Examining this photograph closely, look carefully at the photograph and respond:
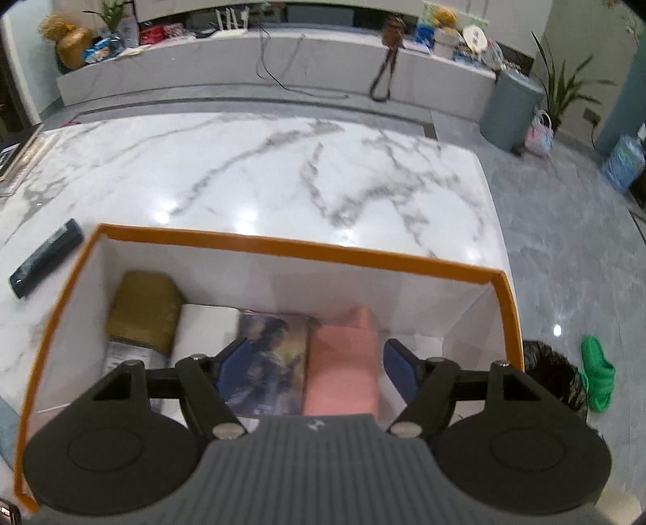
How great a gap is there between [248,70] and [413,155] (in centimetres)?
142.0

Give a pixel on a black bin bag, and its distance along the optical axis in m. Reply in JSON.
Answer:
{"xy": [553, 375], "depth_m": 0.406}

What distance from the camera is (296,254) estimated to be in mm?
186

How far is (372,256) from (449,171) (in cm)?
32.6

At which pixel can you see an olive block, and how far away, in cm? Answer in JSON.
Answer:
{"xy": [145, 311], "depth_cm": 20.5}

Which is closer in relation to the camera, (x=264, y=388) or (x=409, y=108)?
(x=264, y=388)

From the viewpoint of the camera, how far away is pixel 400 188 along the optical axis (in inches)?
15.07

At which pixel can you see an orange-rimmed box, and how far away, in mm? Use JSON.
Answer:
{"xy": [282, 244], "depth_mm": 180}

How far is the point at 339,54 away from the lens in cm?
123.7

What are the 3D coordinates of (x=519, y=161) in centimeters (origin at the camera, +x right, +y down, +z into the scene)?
(101.6, -55.9, 120.7)

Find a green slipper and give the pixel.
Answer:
(597, 375)

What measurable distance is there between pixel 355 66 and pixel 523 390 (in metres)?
1.637

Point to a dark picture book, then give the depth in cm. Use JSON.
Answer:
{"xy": [270, 359], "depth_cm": 22.7}

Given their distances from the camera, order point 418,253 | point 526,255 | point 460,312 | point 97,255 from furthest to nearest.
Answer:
point 526,255, point 418,253, point 460,312, point 97,255

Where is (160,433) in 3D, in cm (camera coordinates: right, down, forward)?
(-3.4, 3.4, 5.1)

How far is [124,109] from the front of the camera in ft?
4.508

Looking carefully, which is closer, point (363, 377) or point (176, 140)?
point (363, 377)

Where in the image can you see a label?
(44, 258)

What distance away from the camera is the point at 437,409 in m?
0.063

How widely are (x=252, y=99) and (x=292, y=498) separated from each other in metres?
1.637

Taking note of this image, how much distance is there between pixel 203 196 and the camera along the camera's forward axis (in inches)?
14.15

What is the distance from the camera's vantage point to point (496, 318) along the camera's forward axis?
0.173 meters

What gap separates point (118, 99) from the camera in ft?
4.818
